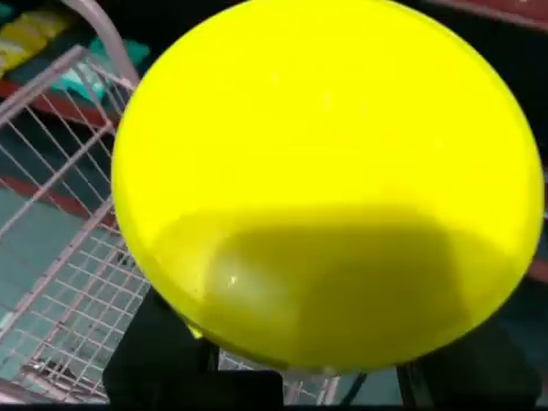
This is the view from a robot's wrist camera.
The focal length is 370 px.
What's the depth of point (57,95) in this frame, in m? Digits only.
0.760
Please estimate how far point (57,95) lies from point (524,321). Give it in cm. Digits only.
131.5
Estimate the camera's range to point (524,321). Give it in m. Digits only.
1.048
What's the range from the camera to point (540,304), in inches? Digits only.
42.5
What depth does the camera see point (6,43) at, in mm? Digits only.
828
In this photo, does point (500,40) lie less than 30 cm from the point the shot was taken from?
no
